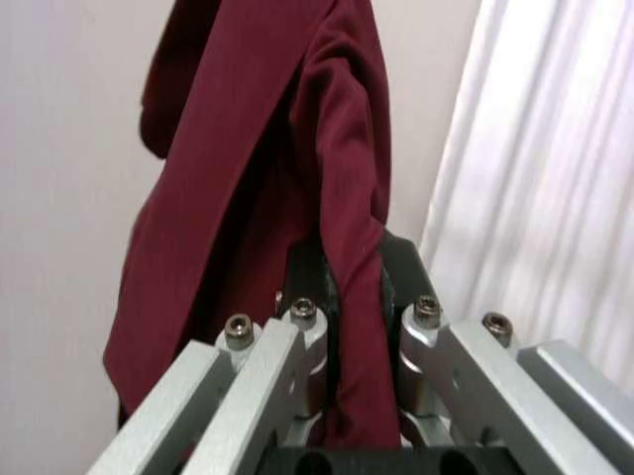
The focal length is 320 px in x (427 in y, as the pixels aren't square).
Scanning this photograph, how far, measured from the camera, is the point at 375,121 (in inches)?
5.18

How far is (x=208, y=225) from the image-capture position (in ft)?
0.469

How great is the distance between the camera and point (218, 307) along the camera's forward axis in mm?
153

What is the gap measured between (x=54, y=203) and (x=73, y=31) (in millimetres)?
165

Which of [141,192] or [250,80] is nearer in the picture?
[250,80]

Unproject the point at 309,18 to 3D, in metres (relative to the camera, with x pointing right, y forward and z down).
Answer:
(-0.001, 0.130, -0.067)

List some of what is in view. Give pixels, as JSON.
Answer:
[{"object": "curtains", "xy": [535, 178]}]

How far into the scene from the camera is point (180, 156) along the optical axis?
0.488ft

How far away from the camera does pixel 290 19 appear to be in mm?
131

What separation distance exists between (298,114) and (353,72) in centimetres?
2.5

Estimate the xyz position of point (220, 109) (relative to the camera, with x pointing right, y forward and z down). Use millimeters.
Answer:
(-41, 140, -43)

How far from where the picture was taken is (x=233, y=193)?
0.139 m

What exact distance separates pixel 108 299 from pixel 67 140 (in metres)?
0.160

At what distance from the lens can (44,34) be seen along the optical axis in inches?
15.51

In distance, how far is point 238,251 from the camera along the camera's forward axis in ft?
0.499

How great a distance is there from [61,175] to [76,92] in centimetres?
8.1

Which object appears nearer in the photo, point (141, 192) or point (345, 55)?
point (345, 55)
